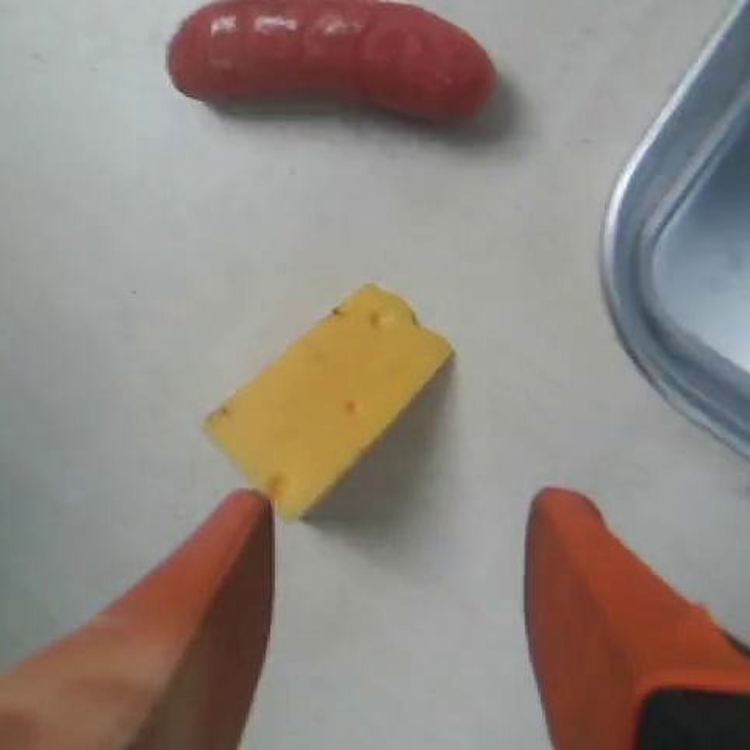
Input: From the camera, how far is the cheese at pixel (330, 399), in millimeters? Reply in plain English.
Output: The depth of the cheese at pixel (330, 399) is 205 millimeters.
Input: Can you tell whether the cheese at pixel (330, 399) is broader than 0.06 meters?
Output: no
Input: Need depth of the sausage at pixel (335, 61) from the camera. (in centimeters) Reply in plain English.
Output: The camera sees the sausage at pixel (335, 61) at a depth of 20.8 centimeters.
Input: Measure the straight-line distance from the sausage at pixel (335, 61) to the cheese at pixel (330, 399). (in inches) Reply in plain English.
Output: The actual distance between the sausage at pixel (335, 61) and the cheese at pixel (330, 399) is close to 3.6 inches.
